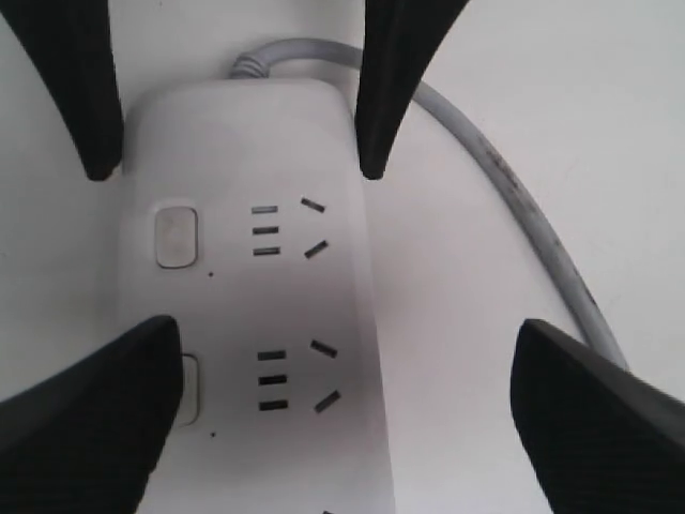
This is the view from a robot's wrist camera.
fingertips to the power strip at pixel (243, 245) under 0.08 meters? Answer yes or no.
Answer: yes
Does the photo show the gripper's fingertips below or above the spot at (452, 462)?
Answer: above
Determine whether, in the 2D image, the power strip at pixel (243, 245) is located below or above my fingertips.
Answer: above
